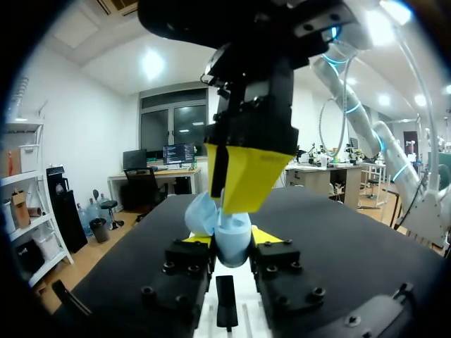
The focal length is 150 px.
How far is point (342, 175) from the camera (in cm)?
159.2
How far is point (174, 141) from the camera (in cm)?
284.0
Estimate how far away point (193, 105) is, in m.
2.784
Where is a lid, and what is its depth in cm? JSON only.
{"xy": [201, 215], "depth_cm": 8.9}
